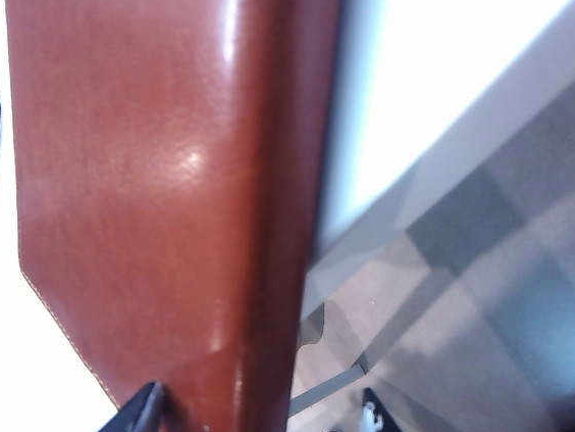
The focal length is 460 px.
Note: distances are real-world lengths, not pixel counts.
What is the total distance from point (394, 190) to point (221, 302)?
1.35 inches

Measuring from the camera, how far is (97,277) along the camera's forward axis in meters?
0.123

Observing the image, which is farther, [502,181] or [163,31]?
[502,181]

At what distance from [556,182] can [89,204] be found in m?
0.771

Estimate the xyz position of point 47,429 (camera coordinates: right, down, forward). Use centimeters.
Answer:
(-15.9, 14.1, 31.6)

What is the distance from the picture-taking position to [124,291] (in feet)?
0.361

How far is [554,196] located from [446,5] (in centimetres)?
78.2

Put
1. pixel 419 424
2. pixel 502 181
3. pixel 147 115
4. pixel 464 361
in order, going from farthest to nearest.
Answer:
pixel 419 424
pixel 464 361
pixel 502 181
pixel 147 115

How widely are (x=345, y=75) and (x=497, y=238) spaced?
82.1 cm

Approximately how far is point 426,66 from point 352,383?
1120mm

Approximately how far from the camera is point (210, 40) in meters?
0.069

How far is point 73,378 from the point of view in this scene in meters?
0.242

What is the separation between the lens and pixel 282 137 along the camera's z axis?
0.070m

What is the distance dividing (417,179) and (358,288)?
3.394 feet

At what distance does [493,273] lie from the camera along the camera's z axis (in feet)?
2.698

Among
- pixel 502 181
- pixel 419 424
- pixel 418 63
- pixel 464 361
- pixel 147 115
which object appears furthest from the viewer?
pixel 419 424

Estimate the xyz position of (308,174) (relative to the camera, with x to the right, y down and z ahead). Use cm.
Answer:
(0.3, -0.7, 7.6)

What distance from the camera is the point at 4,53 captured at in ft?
0.866

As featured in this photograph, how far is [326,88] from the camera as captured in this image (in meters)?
0.074

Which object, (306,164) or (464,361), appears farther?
(464,361)

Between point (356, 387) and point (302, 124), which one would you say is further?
point (356, 387)

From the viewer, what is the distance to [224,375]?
8.2 centimetres

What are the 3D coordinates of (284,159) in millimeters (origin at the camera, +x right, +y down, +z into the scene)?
(0, -9, 72)
